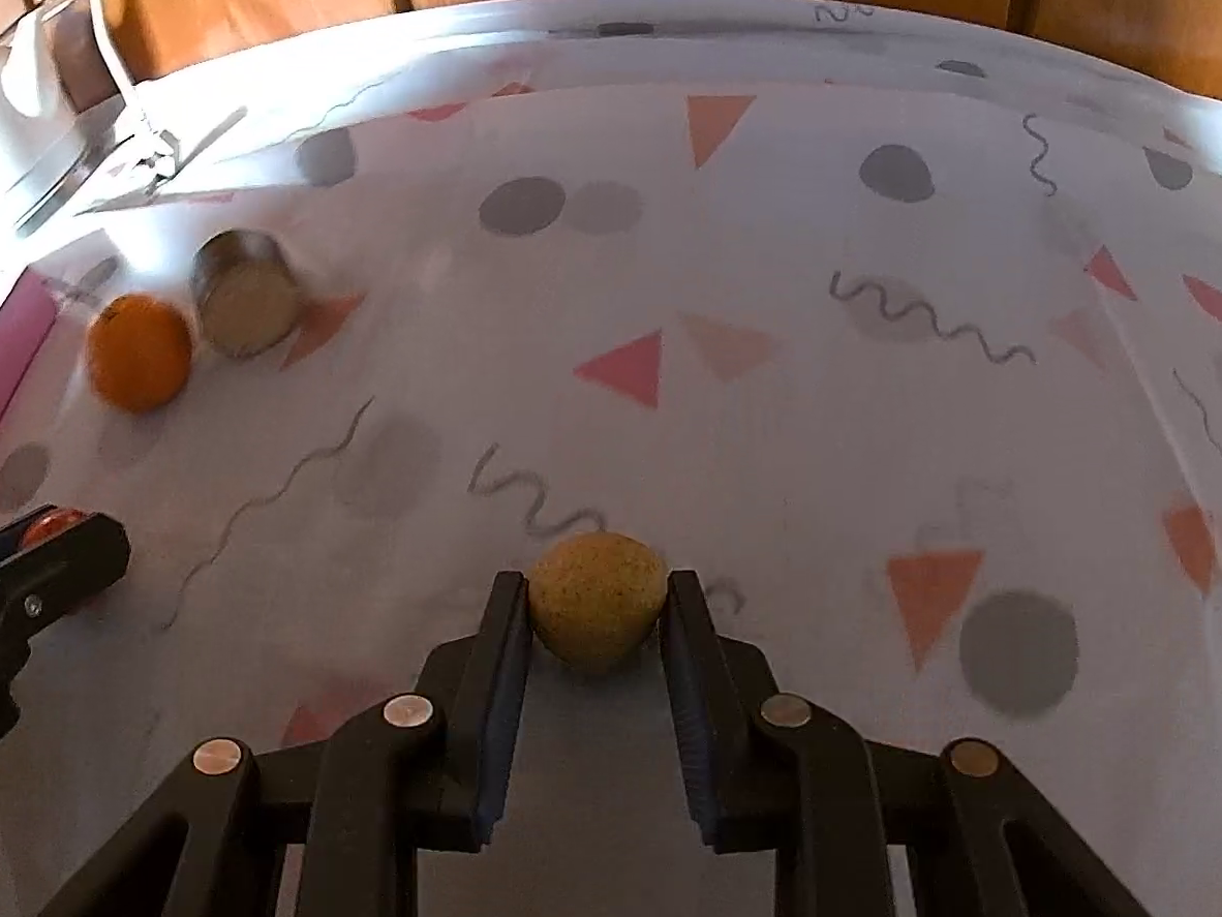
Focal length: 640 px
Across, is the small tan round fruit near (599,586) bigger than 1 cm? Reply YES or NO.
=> YES
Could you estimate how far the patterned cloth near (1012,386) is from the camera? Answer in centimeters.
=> Roughly 15.2 cm.
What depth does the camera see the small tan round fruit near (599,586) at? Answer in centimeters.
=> The small tan round fruit near (599,586) sits about 11.0 cm away.
